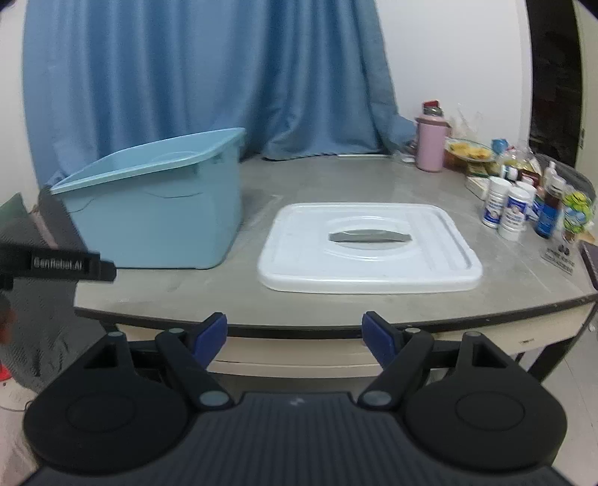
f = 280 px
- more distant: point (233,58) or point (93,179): Point (233,58)
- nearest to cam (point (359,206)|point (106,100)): Point (359,206)
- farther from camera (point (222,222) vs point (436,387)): Point (222,222)
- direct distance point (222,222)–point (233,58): 643 millimetres
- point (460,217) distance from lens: 466 millimetres
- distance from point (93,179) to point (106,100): 822 millimetres
